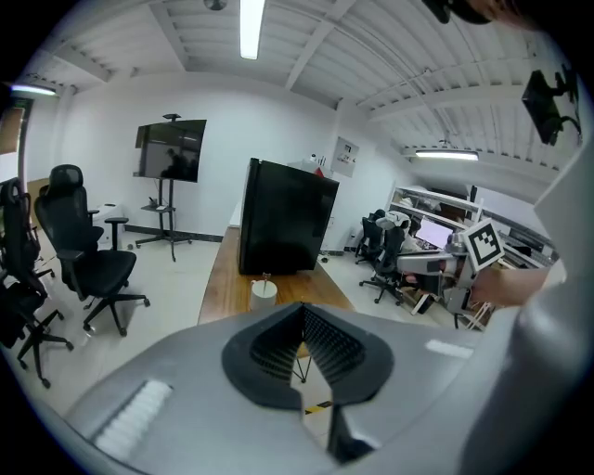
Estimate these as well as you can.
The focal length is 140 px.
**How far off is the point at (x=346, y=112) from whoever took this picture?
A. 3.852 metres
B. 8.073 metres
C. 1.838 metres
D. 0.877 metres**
C

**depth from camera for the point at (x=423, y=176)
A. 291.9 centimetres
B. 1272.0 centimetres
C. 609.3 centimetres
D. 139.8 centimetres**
A

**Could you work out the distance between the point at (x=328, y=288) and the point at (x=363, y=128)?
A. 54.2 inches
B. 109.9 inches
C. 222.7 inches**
B

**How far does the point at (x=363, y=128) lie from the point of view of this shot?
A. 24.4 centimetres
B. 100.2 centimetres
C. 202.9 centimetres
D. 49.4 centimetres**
C

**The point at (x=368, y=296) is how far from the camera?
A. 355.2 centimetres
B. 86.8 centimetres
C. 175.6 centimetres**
C

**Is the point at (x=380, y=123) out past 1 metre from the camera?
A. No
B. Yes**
B

